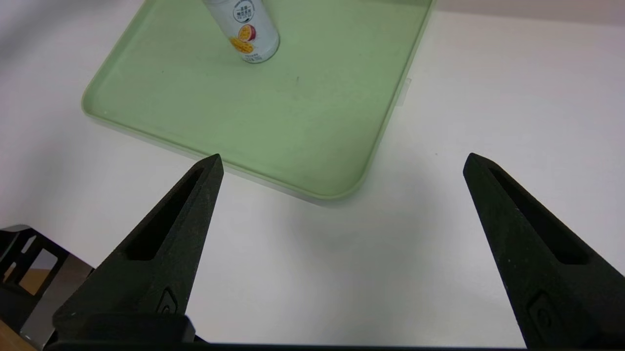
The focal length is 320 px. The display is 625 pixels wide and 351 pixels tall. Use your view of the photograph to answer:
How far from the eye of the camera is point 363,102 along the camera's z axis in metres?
0.30

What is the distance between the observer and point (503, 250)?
0.09 metres

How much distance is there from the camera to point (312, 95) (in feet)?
1.04

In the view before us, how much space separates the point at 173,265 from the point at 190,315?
0.761 feet

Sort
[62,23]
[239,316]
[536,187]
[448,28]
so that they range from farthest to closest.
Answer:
[62,23], [448,28], [239,316], [536,187]

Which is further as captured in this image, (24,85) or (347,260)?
(24,85)

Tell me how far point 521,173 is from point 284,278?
205 mm

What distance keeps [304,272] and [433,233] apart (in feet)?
0.35

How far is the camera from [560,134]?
0.805 feet

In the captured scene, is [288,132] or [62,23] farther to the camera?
[62,23]

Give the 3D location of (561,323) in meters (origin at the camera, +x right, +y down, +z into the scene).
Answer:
(0.052, 0.031, 0.067)

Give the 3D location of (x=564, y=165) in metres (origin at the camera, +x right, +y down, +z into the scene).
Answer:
(0.188, -0.010, 0.237)

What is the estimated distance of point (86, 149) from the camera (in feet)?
1.25

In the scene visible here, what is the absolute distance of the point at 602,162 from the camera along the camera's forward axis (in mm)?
231

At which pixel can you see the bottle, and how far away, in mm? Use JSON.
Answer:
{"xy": [247, 25], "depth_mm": 300}

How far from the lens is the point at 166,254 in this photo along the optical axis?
7.4 cm

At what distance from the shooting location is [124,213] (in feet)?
1.09

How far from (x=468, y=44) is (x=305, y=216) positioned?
0.22 meters
